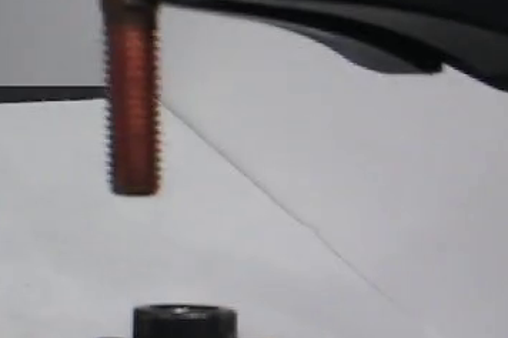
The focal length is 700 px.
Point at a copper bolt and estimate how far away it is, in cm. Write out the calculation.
Position in the image: (131, 103)
Endpoints: (131, 9), (136, 194)
Apparent size = sqrt((136 - 131)**2 + (194 - 9)**2) = 185 px
True size ~ 2.9 cm
Depth = focal length * true size / apparent size = 700 * 2.9 / 185 = 11.0 cm
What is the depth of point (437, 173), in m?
0.740
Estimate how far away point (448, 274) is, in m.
0.756
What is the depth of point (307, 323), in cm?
66.7
